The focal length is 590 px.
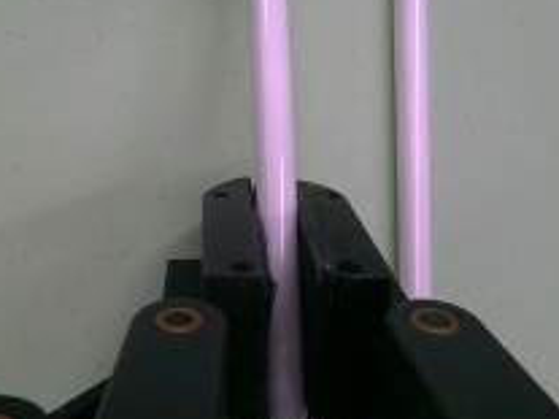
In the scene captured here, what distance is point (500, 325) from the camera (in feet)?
0.435

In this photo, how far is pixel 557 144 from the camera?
0.150 metres

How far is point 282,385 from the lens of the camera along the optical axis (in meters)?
0.087

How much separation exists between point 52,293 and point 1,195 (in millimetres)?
18

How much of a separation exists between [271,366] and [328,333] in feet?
0.044

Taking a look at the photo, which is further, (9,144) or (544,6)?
(544,6)

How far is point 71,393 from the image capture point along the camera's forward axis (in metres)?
0.092

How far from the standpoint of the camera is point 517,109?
147 mm

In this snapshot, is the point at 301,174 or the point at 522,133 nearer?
the point at 301,174

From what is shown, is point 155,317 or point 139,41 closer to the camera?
point 155,317

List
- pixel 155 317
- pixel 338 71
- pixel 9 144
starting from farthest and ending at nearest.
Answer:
pixel 338 71, pixel 9 144, pixel 155 317

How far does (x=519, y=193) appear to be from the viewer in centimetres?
14.2

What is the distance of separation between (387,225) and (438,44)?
46 millimetres

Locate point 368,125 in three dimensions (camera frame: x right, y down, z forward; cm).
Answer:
(1.9, -1.8, 12.9)

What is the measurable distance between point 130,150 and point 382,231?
0.054m

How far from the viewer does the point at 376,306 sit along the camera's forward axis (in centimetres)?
7.9

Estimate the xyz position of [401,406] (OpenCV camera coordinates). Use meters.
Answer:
(0.014, 0.023, 0.071)

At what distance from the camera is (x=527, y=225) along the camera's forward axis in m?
0.141

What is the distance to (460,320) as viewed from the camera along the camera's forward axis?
0.250ft

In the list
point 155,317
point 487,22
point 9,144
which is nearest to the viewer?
point 155,317

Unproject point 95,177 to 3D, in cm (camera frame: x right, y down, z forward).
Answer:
(-3.3, -0.6, 10.1)
